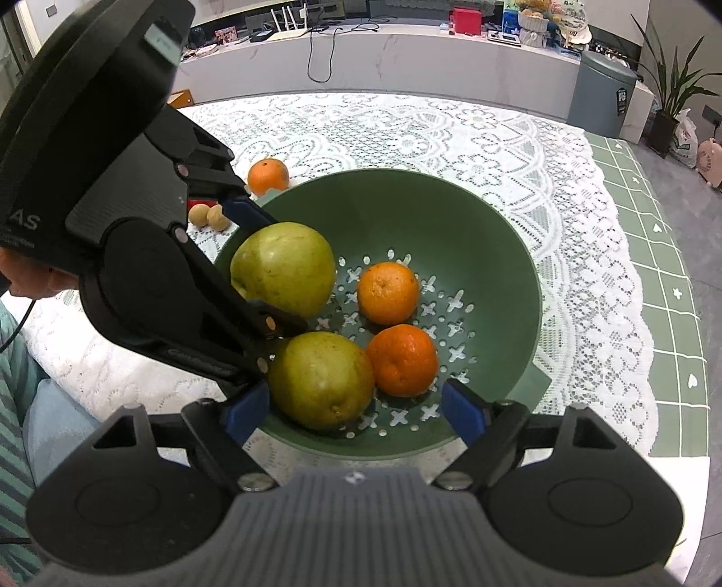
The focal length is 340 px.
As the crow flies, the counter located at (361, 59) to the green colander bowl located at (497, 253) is 151 cm.
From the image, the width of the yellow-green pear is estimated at 6 cm.
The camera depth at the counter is 125 cm.
